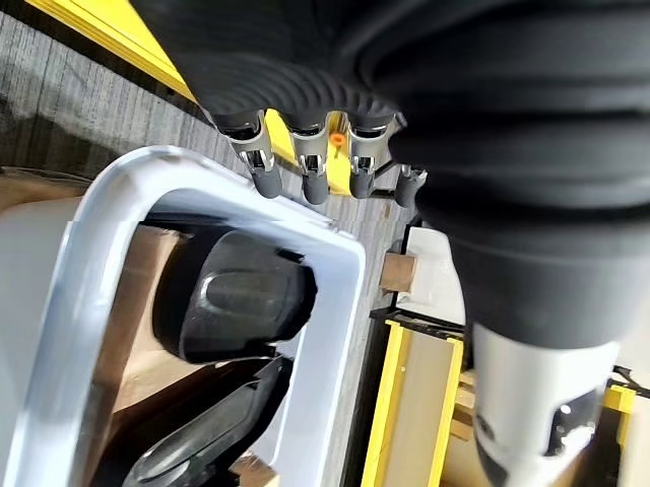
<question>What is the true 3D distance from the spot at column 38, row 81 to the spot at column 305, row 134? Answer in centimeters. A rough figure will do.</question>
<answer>60 cm</answer>
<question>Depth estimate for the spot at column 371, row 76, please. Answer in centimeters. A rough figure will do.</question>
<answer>7 cm</answer>
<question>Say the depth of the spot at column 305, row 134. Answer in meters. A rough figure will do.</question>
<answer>0.14 m</answer>
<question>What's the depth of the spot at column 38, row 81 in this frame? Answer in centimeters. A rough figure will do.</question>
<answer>48 cm</answer>
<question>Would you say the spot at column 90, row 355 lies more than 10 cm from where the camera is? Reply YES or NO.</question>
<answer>YES</answer>
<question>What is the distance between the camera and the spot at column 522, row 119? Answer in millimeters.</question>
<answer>50 mm</answer>
